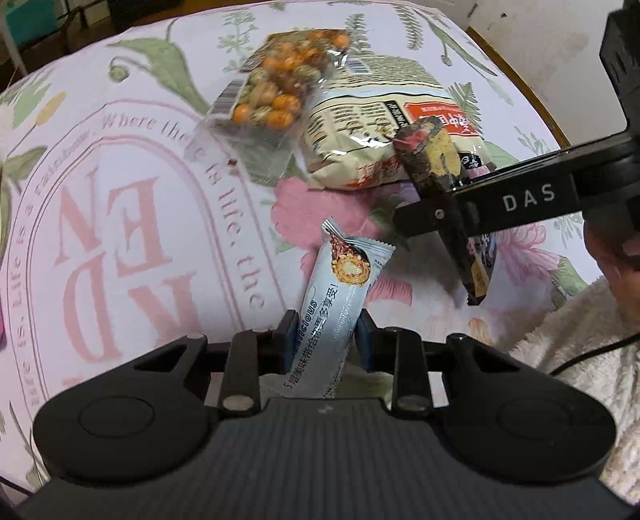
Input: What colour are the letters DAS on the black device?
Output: White
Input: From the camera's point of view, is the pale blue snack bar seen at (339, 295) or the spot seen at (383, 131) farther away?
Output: The spot seen at (383, 131)
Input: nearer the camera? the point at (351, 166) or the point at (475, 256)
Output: The point at (475, 256)
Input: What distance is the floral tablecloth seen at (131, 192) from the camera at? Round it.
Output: 0.19 meters
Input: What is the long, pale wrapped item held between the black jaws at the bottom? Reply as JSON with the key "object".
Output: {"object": "snack bar"}
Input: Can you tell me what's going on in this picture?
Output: A black gripper holds a wrapped bar above a table with a floral cloth, where a few other food packages lie, while another black gripper labelled DAS reaches in from the right over a dark wrapper.
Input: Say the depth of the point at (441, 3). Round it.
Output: 1.06 meters
